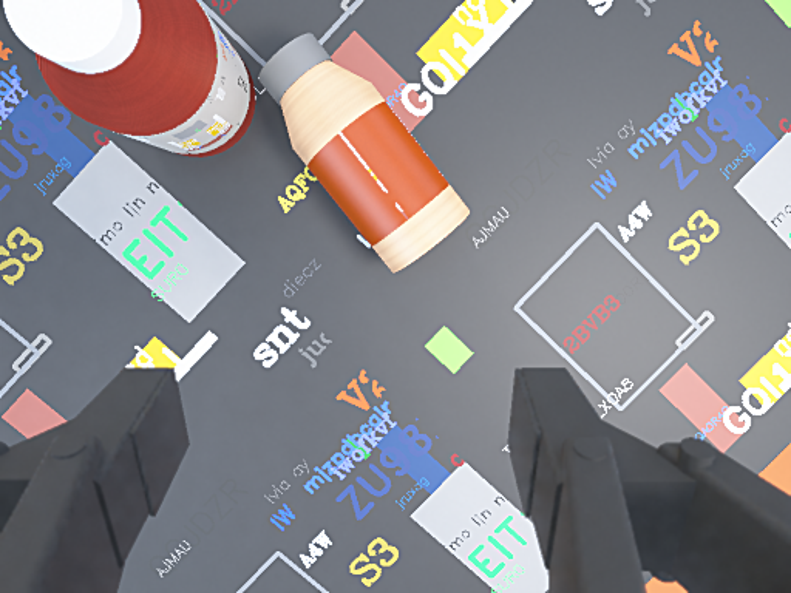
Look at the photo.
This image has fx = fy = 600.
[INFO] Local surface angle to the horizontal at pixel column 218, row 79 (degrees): 90
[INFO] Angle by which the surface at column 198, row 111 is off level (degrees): 90
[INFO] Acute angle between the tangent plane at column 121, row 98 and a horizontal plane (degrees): 59
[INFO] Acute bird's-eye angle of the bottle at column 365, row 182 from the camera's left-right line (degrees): 51
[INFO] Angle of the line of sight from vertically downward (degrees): 8
